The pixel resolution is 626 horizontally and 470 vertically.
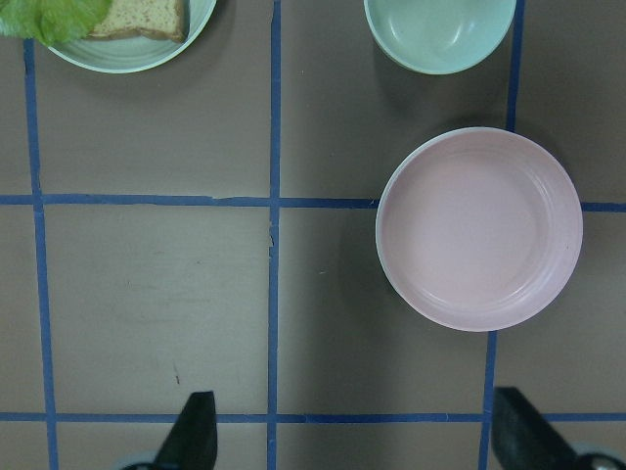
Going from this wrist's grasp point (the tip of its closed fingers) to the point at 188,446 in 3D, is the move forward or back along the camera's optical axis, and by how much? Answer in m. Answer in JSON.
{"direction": "back", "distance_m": 0.043}

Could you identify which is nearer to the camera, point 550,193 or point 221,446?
point 550,193

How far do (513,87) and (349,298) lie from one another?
10.83 inches

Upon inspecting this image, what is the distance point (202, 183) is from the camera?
0.466 m

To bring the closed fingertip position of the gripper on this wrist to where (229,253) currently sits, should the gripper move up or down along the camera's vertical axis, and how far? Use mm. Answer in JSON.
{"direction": "up", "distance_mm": 40}

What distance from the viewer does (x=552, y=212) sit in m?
0.465

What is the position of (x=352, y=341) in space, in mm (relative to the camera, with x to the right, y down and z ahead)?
(40, 114, 494)

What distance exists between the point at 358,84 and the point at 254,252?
20.2cm

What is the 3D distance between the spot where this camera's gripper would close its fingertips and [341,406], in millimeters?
368

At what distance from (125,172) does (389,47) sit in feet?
0.953

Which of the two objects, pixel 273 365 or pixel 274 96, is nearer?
pixel 274 96

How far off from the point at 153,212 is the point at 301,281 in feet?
0.557

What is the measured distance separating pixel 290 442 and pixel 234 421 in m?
0.068

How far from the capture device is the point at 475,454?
51.7 cm

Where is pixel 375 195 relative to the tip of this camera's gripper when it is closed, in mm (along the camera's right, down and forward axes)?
(50, -101, 314)

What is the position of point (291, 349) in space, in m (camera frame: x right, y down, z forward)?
(-0.026, 0.122, 0.493)

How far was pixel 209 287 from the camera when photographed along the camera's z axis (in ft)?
1.577

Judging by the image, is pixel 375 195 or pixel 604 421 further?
pixel 604 421

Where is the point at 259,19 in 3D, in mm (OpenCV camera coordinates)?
(-55, -215, 447)

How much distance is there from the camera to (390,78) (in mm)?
459

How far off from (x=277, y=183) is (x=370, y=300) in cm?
15.9

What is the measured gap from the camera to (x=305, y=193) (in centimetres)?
47.1

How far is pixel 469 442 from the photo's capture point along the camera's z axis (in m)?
0.515

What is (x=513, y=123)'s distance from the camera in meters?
0.469

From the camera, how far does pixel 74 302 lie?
477mm
